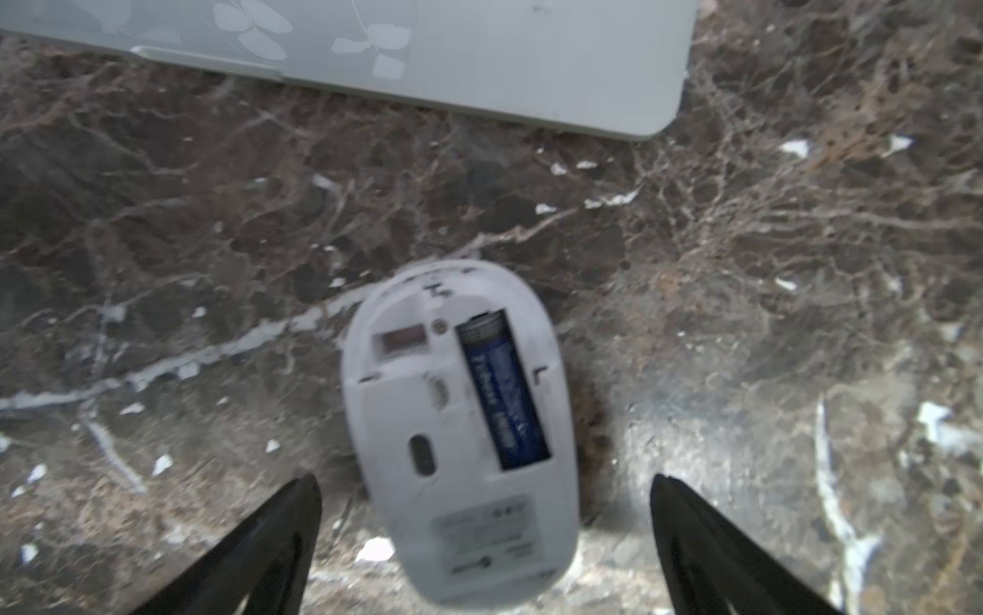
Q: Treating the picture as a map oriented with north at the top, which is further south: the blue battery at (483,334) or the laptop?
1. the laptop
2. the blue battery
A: 2. the blue battery
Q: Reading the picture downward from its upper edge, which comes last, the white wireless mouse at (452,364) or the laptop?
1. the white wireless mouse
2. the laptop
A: 1. the white wireless mouse
